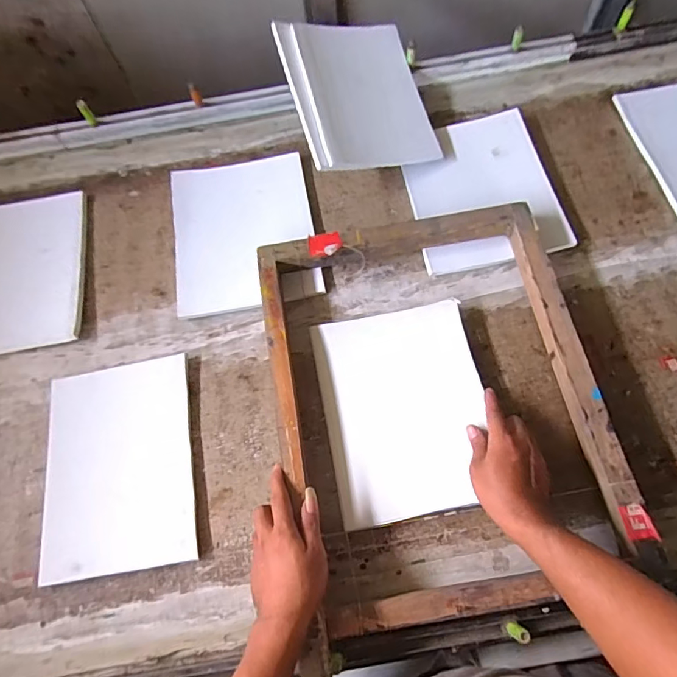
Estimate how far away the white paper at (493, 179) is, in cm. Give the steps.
Endpoints: (412, 211), (547, 176)
Real size ~ 22.6 cm
Size in pixels = sqrt((547 - 412)**2 + (211 - 176)**2) = 139 px
Focal length ~ 470 px
Depth = focal length * real size / size in pixels = 470 * 22.6 / 139 = 76.4 cm
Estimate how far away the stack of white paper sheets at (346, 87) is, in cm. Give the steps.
Endpoints: (271, 23), (441, 158)
Real size ~ 36.3 cm
Size in pixels = sqrt((441 - 271)**2 + (158 - 23)**2) = 217 px
Depth = focal length * real size / size in pixels = 470 * 36.3 / 217 = 78.6 cm
